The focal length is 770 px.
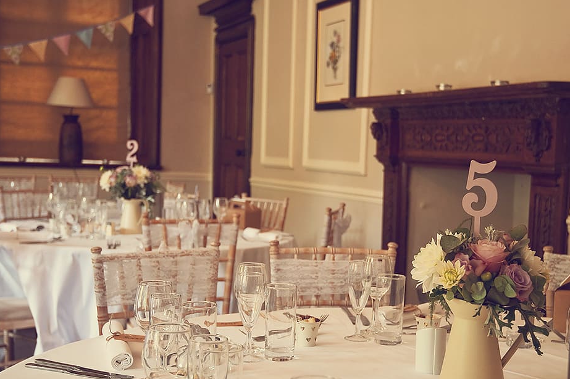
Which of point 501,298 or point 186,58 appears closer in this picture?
point 501,298

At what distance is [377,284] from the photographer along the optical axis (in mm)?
1922

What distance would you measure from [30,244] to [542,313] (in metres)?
2.73

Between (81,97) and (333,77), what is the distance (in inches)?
114

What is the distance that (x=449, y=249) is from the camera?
1444mm

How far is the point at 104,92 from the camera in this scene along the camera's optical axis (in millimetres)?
8153

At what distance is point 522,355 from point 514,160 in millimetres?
2137

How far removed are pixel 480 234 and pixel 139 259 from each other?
1.14 meters

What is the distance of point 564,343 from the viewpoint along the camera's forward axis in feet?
6.43

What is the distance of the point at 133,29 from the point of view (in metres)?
7.96

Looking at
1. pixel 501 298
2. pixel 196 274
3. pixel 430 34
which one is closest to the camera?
pixel 501 298

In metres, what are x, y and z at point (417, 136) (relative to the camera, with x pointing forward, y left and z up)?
(4.69, -0.80, 0.32)

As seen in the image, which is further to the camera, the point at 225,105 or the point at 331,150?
the point at 225,105

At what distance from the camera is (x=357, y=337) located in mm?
1951

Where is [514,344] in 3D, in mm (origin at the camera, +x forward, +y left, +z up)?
(1485, -448, -302)

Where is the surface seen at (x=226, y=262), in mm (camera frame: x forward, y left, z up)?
(3403, 256, -321)

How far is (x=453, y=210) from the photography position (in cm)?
508

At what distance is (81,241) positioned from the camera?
380 cm

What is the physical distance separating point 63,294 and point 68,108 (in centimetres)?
489

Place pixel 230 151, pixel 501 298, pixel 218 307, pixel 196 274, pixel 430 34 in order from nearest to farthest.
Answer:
pixel 501 298, pixel 196 274, pixel 218 307, pixel 430 34, pixel 230 151

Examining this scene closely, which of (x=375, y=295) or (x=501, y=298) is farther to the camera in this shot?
(x=375, y=295)

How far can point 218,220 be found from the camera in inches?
148

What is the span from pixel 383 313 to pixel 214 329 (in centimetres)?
53
